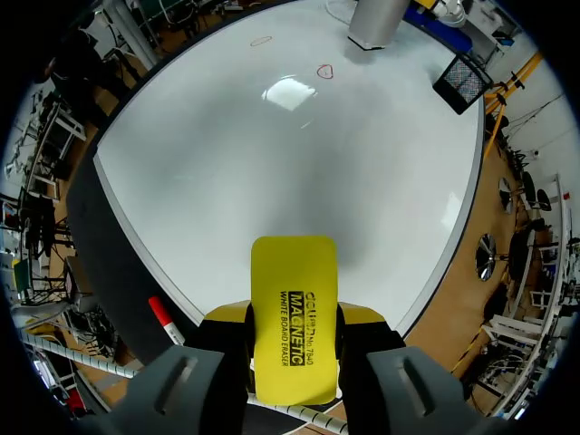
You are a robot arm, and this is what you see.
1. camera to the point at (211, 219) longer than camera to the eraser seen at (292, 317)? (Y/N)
Y
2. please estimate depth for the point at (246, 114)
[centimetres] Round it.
approximately 20 cm
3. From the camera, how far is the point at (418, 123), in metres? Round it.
approximately 0.20 m
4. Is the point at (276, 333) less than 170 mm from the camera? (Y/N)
Y
